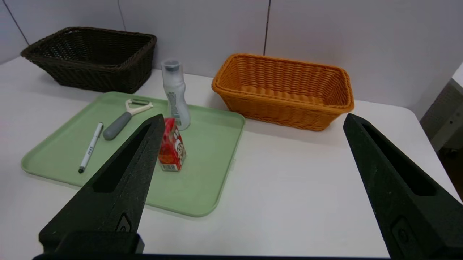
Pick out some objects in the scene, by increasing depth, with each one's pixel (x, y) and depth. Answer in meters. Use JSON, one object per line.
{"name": "red juice carton", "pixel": [172, 155], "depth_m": 0.398}
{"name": "white marker pen", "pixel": [84, 164], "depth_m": 0.431}
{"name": "clear plastic bottle", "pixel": [174, 85], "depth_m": 0.439}
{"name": "gray vegetable peeler", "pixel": [115, 128], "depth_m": 0.490}
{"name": "green tray", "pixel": [211, 141], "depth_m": 0.492}
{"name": "orange wicker basket", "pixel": [296, 94], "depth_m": 0.616}
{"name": "dark brown wicker basket", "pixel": [100, 60], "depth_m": 0.727}

